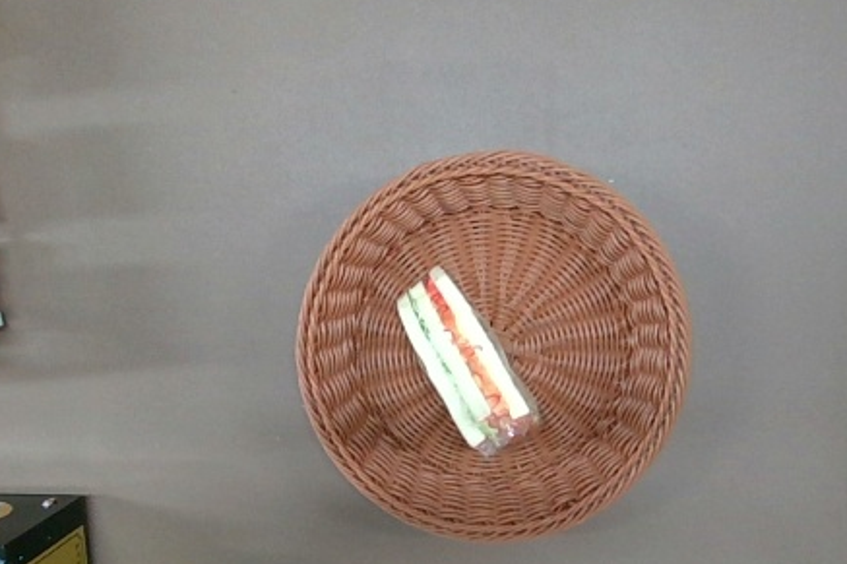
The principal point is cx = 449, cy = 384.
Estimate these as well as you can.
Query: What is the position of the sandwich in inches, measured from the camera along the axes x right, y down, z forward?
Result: (0.5, -0.5, 20.3)
